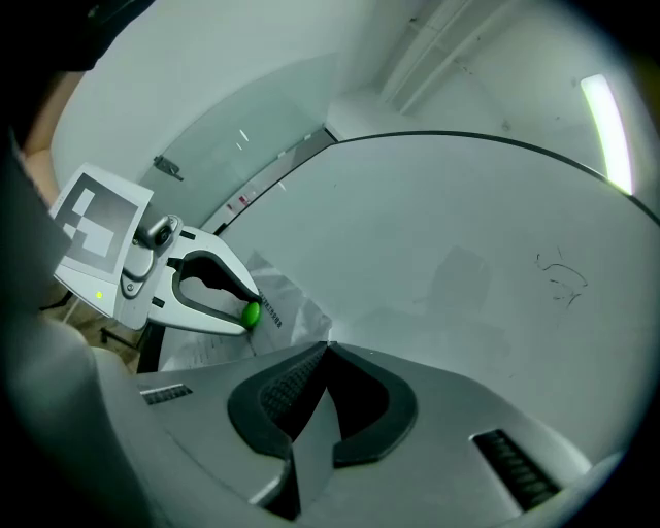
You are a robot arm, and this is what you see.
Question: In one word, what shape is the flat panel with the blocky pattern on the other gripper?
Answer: Square

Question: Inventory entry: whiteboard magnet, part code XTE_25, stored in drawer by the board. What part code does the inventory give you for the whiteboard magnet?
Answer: Part code XTE_25

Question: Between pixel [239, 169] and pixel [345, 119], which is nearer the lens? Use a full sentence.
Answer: Between pixel [345, 119] and pixel [239, 169], the one more in the foreground is pixel [239, 169].

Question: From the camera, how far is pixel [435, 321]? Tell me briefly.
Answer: The estimated depth of pixel [435, 321] from the camera is 8.4cm.

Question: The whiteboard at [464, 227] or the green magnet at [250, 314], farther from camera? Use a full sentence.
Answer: Of the whiteboard at [464, 227] and the green magnet at [250, 314], the one sitting further away is the green magnet.

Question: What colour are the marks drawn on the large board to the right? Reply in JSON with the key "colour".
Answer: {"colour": "black"}

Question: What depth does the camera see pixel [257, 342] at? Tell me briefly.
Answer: Pixel [257, 342] is at a depth of 14.0cm.

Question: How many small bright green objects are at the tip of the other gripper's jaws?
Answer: There is one small bright green object there.

